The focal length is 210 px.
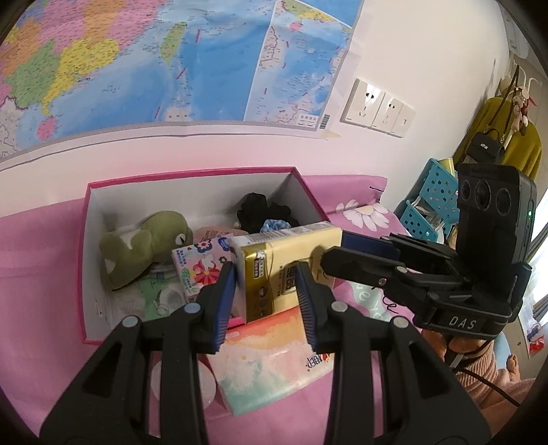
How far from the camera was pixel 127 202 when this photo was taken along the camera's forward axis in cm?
22.5

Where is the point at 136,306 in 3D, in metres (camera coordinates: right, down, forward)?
(-0.148, 0.105, 0.192)

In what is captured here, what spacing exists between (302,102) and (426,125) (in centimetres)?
46.0

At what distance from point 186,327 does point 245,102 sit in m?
0.261

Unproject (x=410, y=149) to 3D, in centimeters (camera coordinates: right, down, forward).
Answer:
(43.5, -19.7, 49.8)

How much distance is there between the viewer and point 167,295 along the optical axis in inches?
8.37

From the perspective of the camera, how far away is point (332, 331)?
0.222ft

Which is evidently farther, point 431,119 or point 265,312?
point 431,119

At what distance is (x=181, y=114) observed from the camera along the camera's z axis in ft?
0.724

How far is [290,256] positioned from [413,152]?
64.2cm

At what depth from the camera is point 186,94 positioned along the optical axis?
0.205 m

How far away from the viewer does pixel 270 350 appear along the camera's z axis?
6.67 inches

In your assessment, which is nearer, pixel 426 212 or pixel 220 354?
pixel 220 354

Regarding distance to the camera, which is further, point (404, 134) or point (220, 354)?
point (404, 134)

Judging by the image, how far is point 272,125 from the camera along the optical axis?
29.1cm

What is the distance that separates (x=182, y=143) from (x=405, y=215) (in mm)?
880

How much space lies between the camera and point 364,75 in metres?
0.267

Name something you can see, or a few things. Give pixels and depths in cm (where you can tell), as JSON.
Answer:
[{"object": "flat pastel tissue pack", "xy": [274, 363], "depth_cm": 16.0}, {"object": "yellow tissue pack", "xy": [284, 264], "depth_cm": 11.4}, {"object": "plush green frog", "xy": [144, 246], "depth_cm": 19.7}, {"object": "pink bedsheet", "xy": [41, 246]}, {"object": "floral tissue packet", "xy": [199, 270], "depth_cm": 20.2}, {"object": "pink cardboard box", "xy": [192, 175], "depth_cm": 23.9}]
